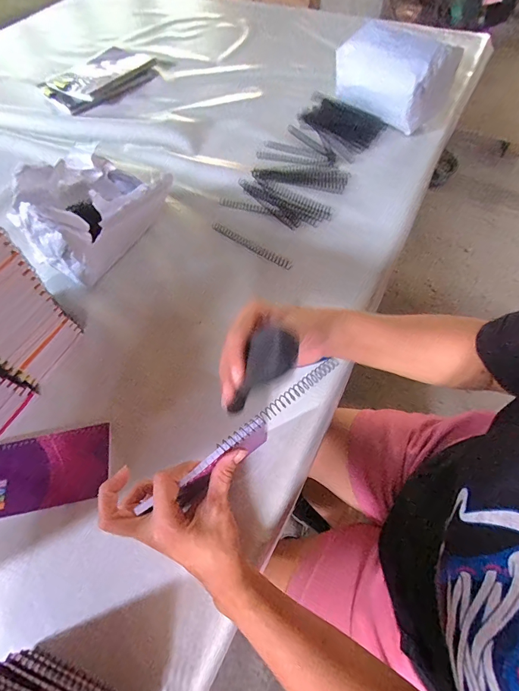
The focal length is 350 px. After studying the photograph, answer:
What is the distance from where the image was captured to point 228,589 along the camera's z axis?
284 mm

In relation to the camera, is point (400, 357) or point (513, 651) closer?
point (513, 651)

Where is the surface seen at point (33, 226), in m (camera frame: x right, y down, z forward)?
(-0.285, -0.150, 0.442)

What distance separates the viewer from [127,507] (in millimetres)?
303

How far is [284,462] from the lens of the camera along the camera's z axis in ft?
1.244

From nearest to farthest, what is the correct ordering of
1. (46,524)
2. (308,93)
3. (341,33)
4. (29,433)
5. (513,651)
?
1. (513,651)
2. (46,524)
3. (29,433)
4. (308,93)
5. (341,33)

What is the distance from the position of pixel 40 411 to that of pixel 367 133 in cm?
69.3

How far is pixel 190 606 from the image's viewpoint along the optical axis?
0.319 metres

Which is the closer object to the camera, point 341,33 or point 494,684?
point 494,684

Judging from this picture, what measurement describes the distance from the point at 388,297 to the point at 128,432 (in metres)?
1.279

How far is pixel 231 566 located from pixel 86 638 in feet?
0.498

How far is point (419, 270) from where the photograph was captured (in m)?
1.488

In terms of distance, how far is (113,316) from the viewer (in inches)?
18.89

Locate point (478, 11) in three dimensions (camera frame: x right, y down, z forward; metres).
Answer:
(0.770, -1.176, 1.230)

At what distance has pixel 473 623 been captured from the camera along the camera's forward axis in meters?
0.235

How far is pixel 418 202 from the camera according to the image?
60.4 cm

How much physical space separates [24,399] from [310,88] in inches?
29.92

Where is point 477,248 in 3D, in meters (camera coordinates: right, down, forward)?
(0.941, -0.418, 1.513)

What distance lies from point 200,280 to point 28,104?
64.0cm

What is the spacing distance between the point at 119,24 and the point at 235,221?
3.282 feet

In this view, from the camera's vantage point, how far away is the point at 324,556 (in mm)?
479

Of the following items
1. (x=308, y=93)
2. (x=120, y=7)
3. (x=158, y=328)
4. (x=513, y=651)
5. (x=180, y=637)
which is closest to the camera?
(x=513, y=651)

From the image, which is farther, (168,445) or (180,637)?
(168,445)
